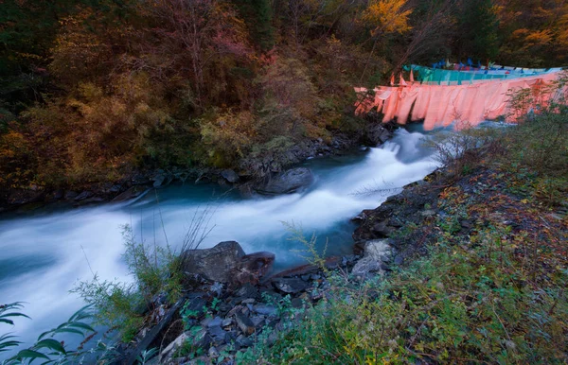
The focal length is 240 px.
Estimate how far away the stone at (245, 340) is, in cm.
264.5
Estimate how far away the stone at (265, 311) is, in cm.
326.5
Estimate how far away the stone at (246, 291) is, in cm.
379.1
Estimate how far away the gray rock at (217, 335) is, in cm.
284.4
